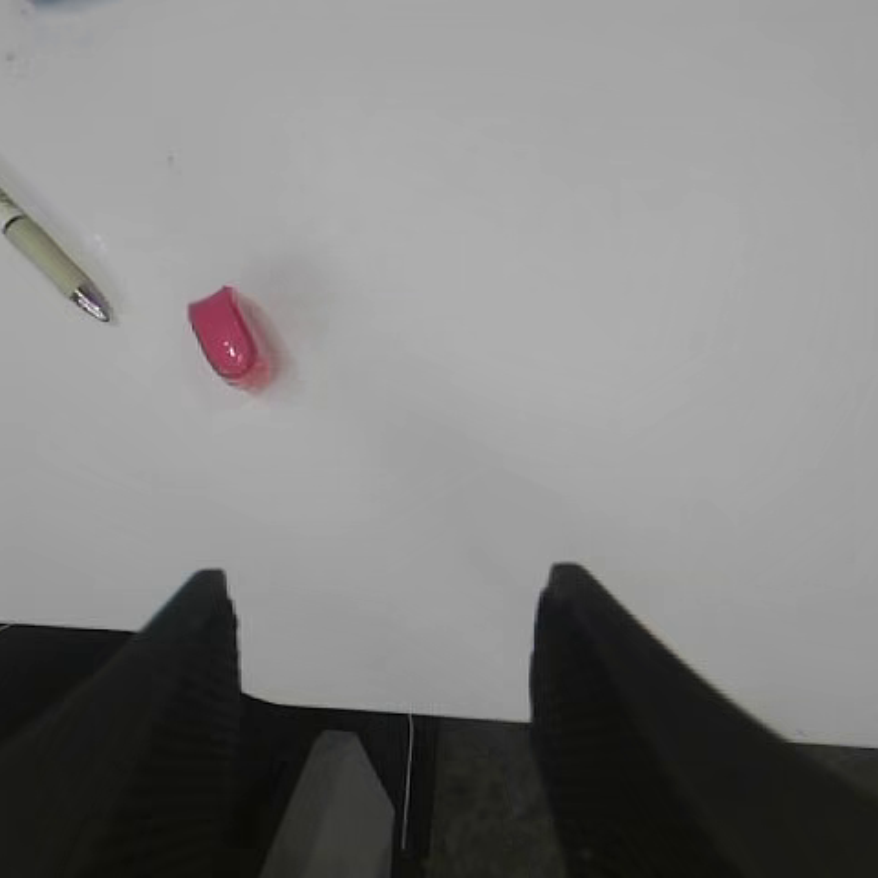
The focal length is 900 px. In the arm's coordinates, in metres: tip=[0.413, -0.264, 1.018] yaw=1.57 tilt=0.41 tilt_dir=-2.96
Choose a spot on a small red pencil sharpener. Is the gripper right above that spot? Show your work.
Small red pencil sharpener: at (225, 324)
Where the gripper would land: (416, 454)
Error right in the image: about -0.069 m
Error up in the image: about 0.051 m
Image right, in the arm's axes = (cos(yaw), sin(yaw)) = (cos(1.57), sin(1.57)) = (0.001, 1.000)
Image up, in the arm's axes = (-sin(yaw), cos(yaw)) = (-1.000, 0.001)
Move = error right * image right + error up * image up = -0.069 * (0.001, 1.000) + 0.051 * (-1.000, 0.001) = (-0.051, -0.069) m
New position = tip + move = (0.413, -0.264) + (-0.051, -0.069) = (0.362, -0.333) m
Length of the move = sqrt((-0.051)^2 + (-0.069)^2) = 0.086 m
Lined up (within 0.02 m)? 0.086 >= 0.02, so no
